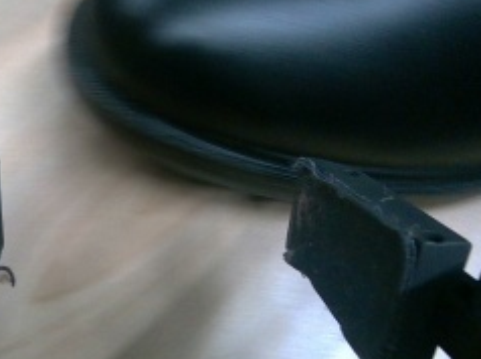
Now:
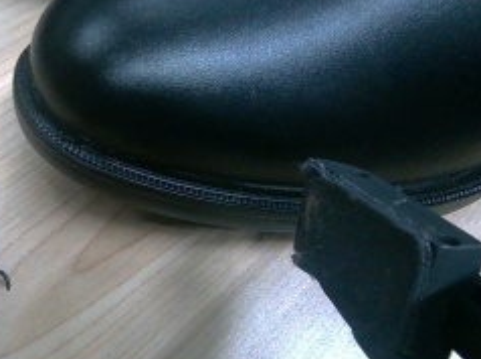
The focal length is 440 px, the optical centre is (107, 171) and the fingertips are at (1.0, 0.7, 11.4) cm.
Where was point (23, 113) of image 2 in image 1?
[73, 66]
